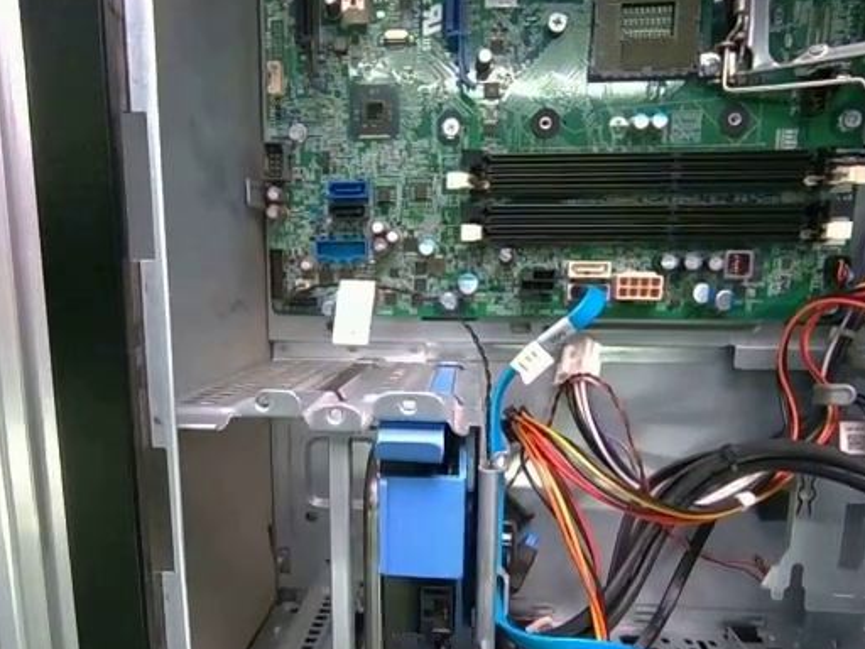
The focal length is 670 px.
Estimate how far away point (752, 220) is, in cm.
27.2
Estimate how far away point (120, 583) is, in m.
0.164
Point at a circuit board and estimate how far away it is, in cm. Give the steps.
Location: (387, 97)
Edge pixels: (267, 156), (833, 156)
Size in pixels = 833 − 267 = 566 px
Physical size ≈ 22.9 cm
Distance from the camera = focal length × physical size / size in pixels = 670 × 22.9 / 566 = 27.1 cm
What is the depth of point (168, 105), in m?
0.216
